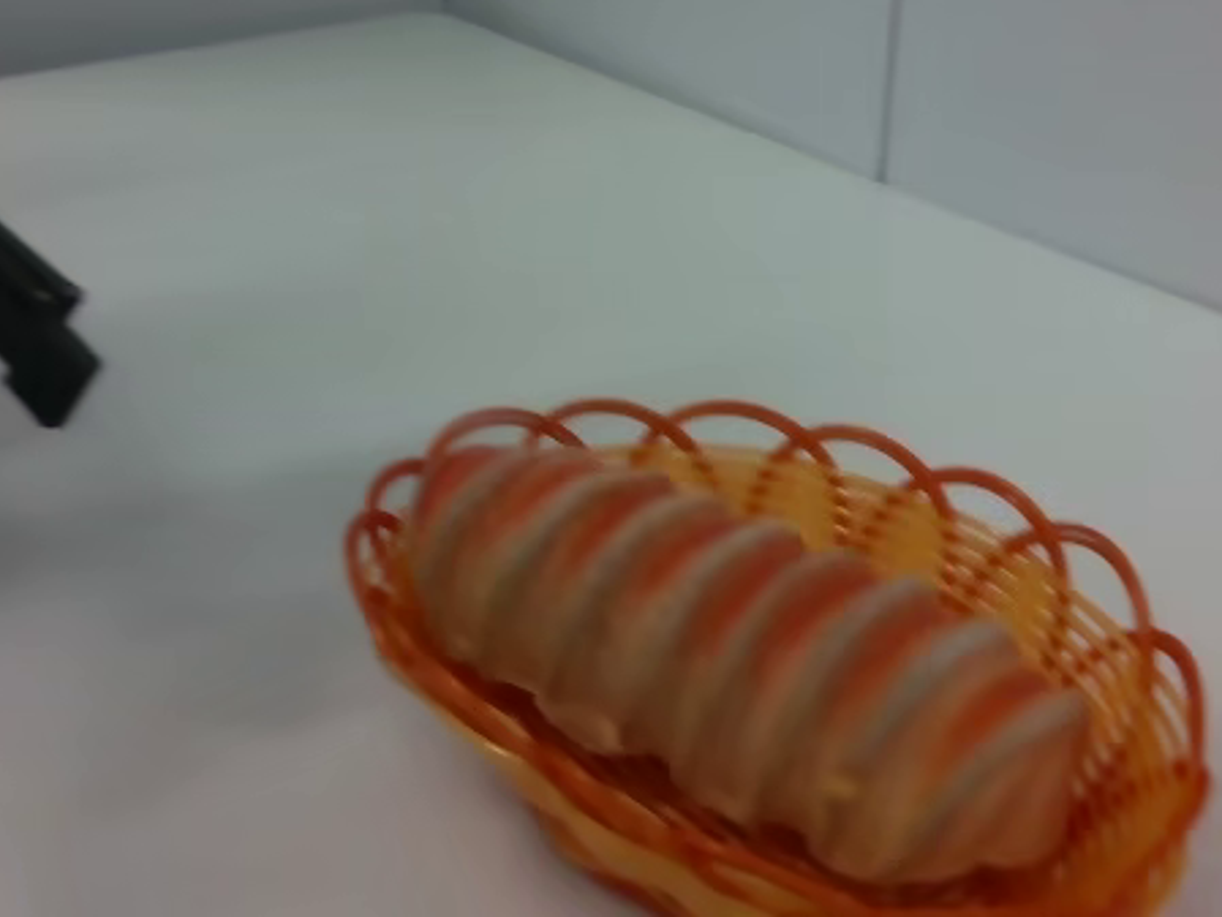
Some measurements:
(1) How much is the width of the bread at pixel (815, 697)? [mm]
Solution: Roughly 52 mm.
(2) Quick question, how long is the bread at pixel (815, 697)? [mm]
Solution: Best guess, 143 mm.
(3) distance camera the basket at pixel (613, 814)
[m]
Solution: It's about 0.283 m away.
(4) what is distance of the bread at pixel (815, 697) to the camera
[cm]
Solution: 29.7 cm or so.
